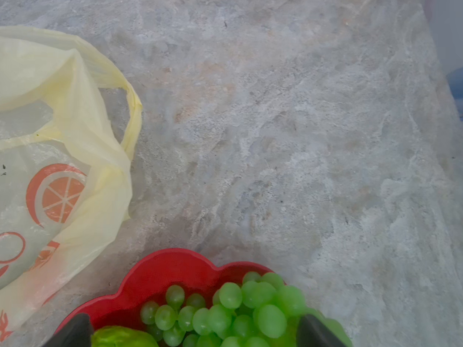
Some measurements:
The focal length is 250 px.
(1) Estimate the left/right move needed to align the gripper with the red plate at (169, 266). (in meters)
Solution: left 0.026
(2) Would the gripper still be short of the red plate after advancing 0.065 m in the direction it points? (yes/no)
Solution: yes
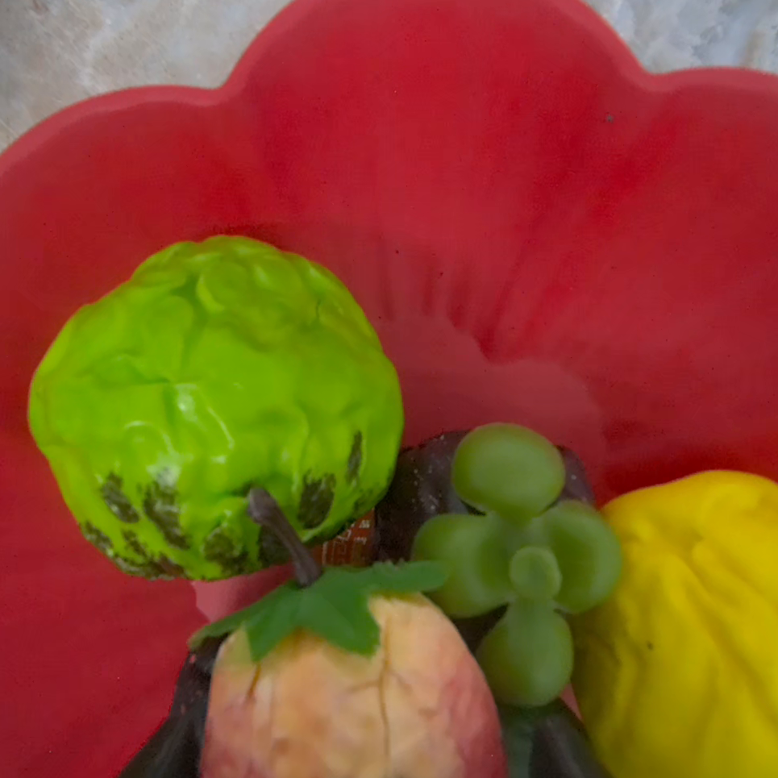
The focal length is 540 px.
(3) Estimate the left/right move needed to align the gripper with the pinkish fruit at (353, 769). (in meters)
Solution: left 0.003
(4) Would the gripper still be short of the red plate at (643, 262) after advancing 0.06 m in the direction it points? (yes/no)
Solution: yes
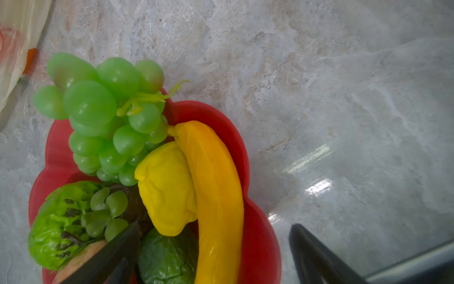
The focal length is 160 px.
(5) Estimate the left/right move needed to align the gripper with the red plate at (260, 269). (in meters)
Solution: right 0.031
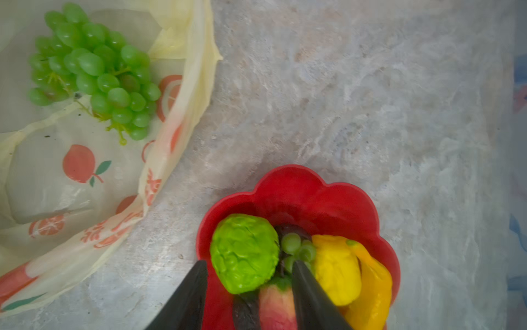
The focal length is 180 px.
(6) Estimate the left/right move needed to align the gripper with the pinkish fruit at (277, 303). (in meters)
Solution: right 0.024
